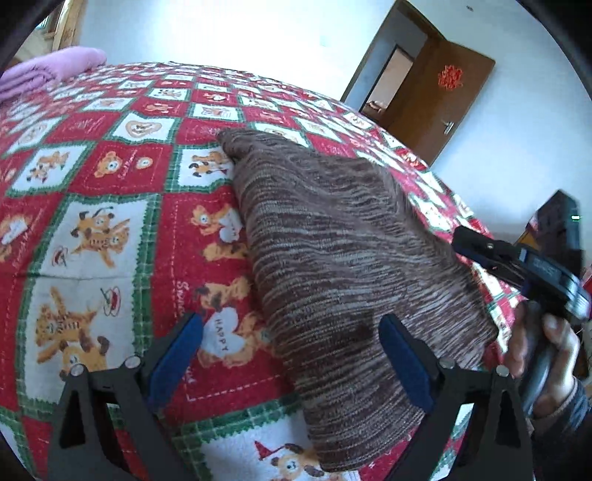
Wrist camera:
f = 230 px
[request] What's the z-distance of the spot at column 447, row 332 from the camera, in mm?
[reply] The camera sees the spot at column 447, row 332 at a depth of 148 mm.
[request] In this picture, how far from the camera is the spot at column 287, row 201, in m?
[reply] The camera sees the spot at column 287, row 201 at a depth of 0.166 m.
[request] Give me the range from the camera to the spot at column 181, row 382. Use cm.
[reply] The range from the camera to the spot at column 181, row 382 is 9.0 cm.
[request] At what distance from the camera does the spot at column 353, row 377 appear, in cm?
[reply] Along the camera's viewing axis, the spot at column 353, row 377 is 9.9 cm out.
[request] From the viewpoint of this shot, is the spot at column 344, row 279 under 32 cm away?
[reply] yes
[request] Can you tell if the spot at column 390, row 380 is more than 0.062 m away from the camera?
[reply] yes
